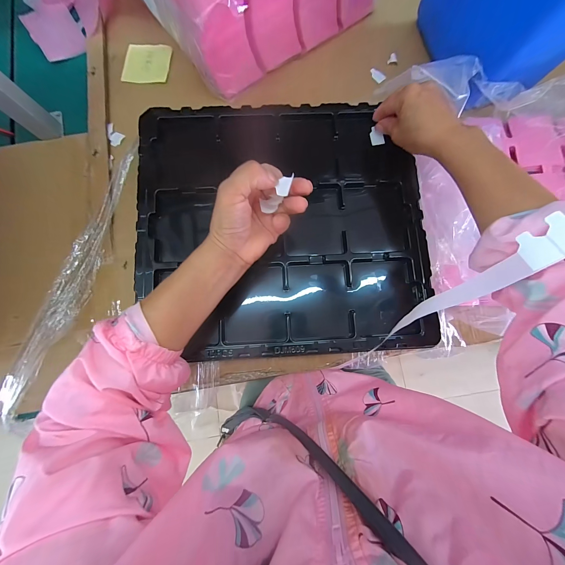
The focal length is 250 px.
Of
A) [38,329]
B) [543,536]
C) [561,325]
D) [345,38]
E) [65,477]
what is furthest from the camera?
[345,38]

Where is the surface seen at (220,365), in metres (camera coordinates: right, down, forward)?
(-0.084, 0.114, 0.342)

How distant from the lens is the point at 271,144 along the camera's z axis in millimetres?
342

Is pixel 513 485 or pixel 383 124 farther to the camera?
pixel 383 124

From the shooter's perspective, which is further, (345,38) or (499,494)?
(345,38)

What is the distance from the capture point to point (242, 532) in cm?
18.2

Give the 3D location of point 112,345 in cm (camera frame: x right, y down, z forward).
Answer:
(-14.3, 5.3, 21.0)

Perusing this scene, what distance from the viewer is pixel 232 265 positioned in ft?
0.771

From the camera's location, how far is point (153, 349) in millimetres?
220

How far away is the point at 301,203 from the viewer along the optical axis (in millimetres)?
221

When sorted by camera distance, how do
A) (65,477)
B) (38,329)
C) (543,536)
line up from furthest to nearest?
1. (38,329)
2. (65,477)
3. (543,536)

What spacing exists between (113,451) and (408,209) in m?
0.400

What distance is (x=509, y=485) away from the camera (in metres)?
0.155

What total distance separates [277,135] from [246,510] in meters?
0.408

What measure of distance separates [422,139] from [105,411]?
0.406 meters

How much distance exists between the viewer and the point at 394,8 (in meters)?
0.441

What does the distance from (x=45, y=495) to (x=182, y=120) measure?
398mm

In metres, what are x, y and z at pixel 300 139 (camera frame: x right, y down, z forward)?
(0.025, -0.196, 0.342)

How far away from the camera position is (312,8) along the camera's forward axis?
1.265 ft

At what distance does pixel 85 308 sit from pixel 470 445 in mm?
439

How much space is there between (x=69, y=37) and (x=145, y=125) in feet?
0.995

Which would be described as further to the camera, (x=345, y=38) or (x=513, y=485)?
(x=345, y=38)

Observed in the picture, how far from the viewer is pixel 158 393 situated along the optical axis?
235 millimetres
